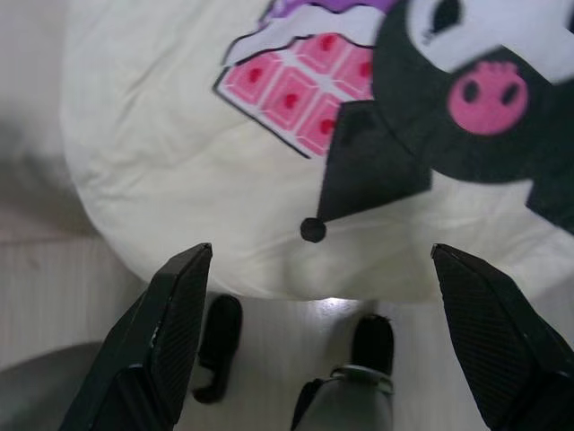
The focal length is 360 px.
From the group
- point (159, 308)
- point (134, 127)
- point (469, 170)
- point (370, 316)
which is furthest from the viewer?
point (370, 316)

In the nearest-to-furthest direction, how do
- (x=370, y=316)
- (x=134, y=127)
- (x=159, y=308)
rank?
(x=159, y=308) → (x=134, y=127) → (x=370, y=316)

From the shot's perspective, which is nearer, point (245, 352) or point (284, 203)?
point (284, 203)

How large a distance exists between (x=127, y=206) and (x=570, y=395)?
9.00 inches

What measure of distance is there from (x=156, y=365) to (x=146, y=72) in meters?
0.200

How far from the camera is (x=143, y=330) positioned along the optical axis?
2.75 inches

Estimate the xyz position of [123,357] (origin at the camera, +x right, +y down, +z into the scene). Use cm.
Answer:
(-2.9, 2.6, 6.5)

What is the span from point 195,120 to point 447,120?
13.2cm

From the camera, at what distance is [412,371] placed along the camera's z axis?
0.593 m

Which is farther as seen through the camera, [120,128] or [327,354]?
[327,354]

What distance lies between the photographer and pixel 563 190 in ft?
0.559

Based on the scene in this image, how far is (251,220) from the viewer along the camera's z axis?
0.689 feet

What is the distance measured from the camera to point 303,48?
18.9 centimetres

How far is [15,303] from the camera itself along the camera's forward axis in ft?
2.641

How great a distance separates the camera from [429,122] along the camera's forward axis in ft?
0.571

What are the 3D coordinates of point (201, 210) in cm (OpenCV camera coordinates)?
(-5.0, 0.0, 21.8)

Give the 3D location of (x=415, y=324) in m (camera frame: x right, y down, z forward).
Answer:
(0.217, 0.188, 0.600)

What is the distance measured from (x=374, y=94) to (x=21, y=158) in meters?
0.313

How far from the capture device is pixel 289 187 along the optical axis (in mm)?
198

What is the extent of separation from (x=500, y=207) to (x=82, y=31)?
274 millimetres

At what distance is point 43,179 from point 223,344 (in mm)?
409

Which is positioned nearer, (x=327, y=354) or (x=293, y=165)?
(x=293, y=165)

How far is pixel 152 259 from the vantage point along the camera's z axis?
24.0cm
